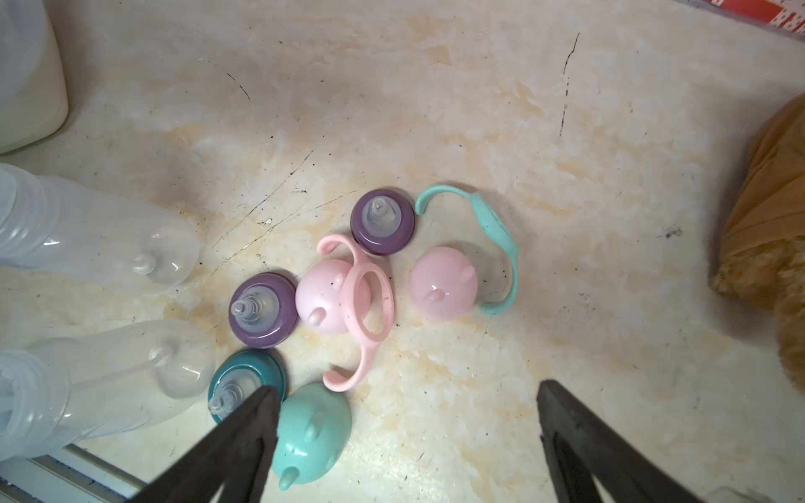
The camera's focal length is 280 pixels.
Moving straight along its axis, the tool tip reaches the level of the teal collar located at (244, 379) after 10.9 cm.
With respect to the gripper tips, the lateral displacement of the teal collar located at (244, 379) is 14.2 cm left.
In the gripper's forward direction, the gap from the tips to the pink cap located at (322, 297) measures 13.2 cm.
Taken left-right from the claw, the pink cap located at (322, 297) is located 7.1 cm left.
